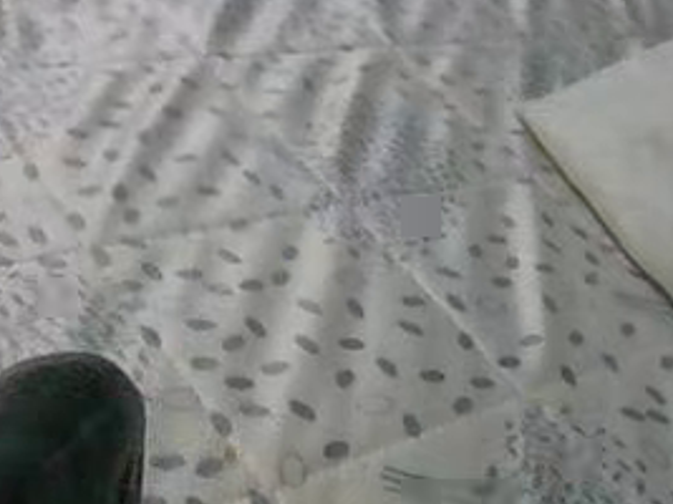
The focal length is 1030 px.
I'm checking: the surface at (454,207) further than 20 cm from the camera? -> yes
